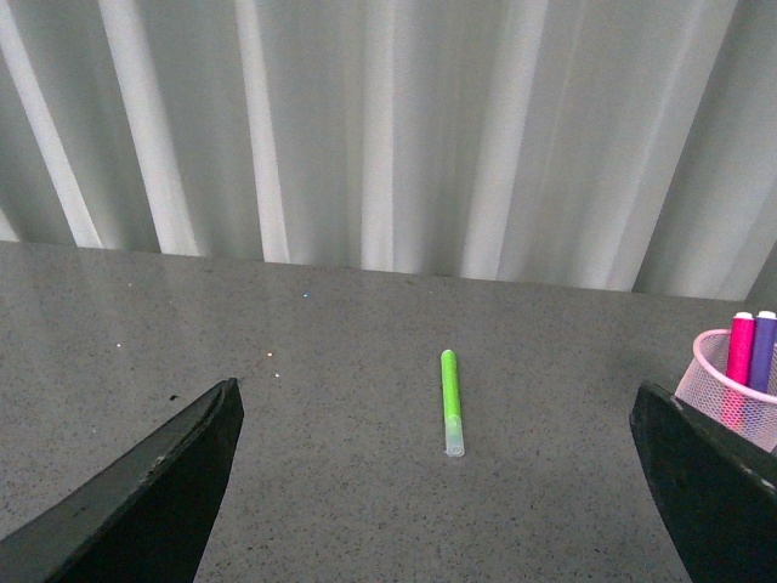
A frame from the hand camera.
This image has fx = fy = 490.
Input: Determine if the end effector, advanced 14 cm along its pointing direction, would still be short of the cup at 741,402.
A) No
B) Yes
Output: B
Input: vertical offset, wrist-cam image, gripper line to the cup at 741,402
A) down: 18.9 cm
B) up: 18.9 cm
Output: A
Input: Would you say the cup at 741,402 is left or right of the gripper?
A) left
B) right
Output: B
